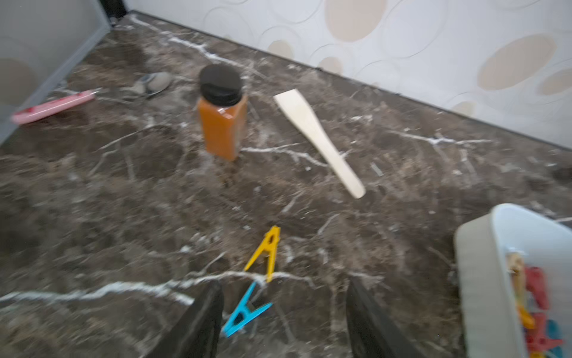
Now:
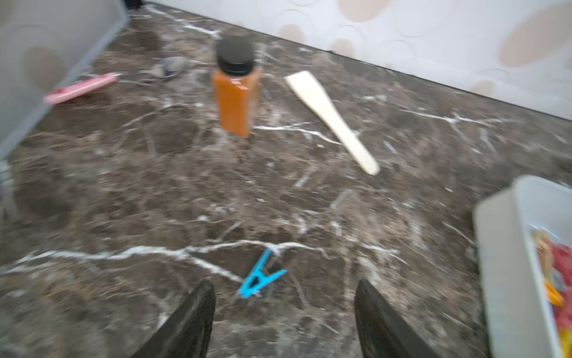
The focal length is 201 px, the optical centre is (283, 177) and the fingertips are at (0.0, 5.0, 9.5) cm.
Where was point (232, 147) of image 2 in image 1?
[217, 171]
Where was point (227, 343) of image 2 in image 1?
out of view
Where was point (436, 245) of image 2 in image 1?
[419, 269]
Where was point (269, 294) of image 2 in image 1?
[254, 330]
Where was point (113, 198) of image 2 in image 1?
[88, 229]
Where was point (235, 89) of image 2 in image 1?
[221, 118]
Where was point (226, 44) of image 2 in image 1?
[212, 74]
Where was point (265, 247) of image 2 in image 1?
[251, 278]
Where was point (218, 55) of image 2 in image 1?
[203, 82]
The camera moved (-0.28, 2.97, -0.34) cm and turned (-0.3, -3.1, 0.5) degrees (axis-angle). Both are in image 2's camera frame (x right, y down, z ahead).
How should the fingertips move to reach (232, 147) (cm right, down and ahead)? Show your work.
In image 1: (217, 171)
Lens distortion: small, but non-square pixels can throw off triangulation
Depth ≈ 27.7 cm
Right of the camera ≈ -7.0 cm
Down from the camera ≈ -3.9 cm
Offset = (right, down, depth) - fingertips = (-7.0, -3.9, 27.7) - (0.0, 5.0, 9.5) = (-7.0, -8.9, 18.2) cm
Between the fingers? no
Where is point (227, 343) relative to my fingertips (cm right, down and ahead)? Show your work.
In image 1: out of view, so can't triangulate
Depth ≈ 18.7 cm
Right of the camera ≈ -5.2 cm
Down from the camera ≈ 14.4 cm
Offset = (right, down, depth) - fingertips = (-5.2, 14.4, 18.7) - (0.0, 5.0, 9.5) = (-5.2, 9.4, 9.2) cm
Between the fingers? no
